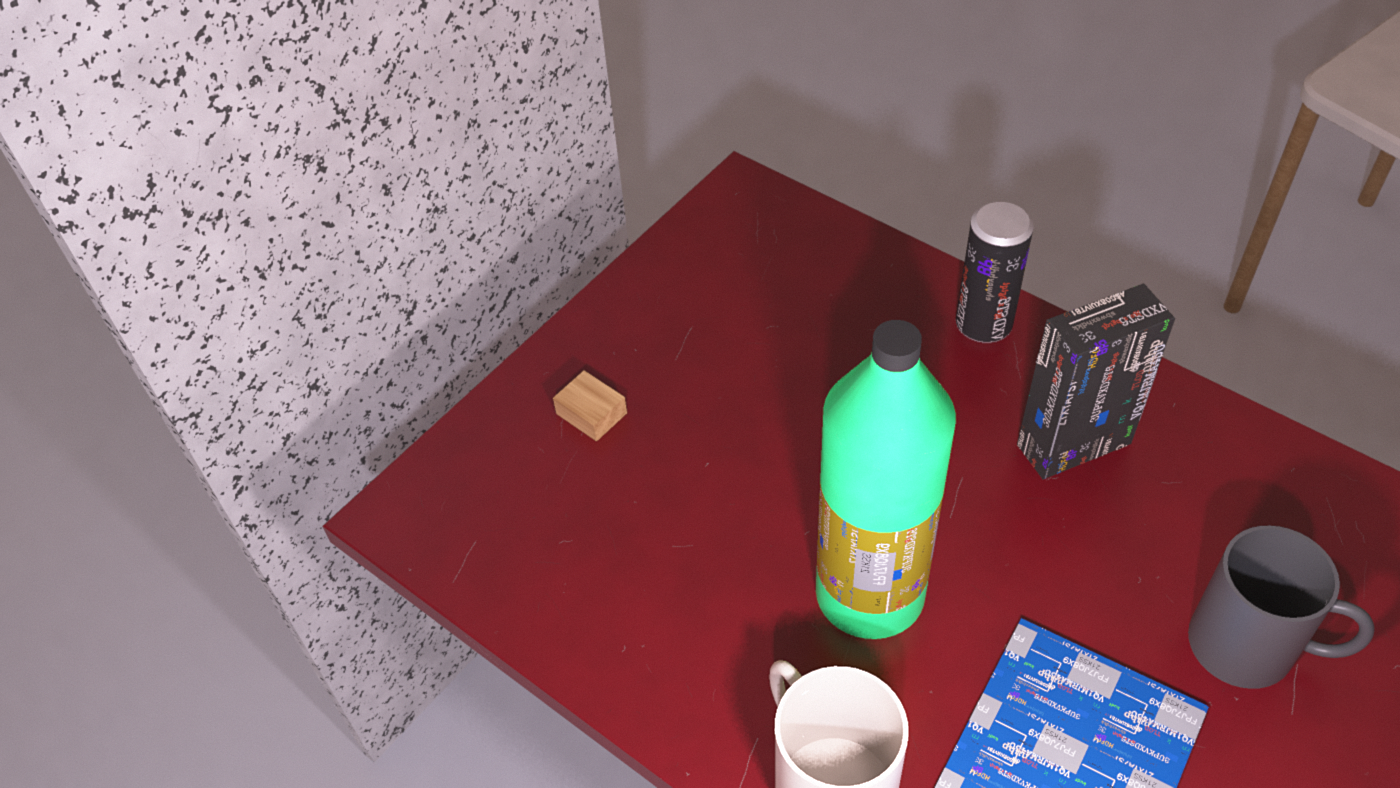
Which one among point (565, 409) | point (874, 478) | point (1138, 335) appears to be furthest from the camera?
point (565, 409)

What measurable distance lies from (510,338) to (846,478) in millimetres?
765

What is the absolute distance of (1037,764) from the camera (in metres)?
0.96

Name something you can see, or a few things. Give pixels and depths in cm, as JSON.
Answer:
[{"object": "box", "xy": [1093, 379], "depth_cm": 103.5}, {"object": "mug", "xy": [1277, 588], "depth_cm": 101.5}]

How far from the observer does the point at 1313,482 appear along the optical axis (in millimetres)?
1113

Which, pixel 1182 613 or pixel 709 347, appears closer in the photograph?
pixel 1182 613

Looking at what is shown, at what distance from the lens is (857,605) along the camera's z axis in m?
1.01

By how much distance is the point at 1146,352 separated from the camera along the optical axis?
1.04 m

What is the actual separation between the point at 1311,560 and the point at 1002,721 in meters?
0.25

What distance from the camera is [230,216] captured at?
1135 millimetres

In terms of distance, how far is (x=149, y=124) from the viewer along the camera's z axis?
40.40 inches

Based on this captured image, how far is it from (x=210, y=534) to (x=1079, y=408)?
144.8cm

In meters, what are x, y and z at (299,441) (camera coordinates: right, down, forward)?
(-0.407, 0.048, 1.349)

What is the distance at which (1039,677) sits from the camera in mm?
1005

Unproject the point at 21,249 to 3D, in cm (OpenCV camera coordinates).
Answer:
(-125.0, -26.6, 244.3)

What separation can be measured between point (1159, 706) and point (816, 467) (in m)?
0.34

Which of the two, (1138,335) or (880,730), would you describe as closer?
(880,730)

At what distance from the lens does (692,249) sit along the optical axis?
1.32 meters
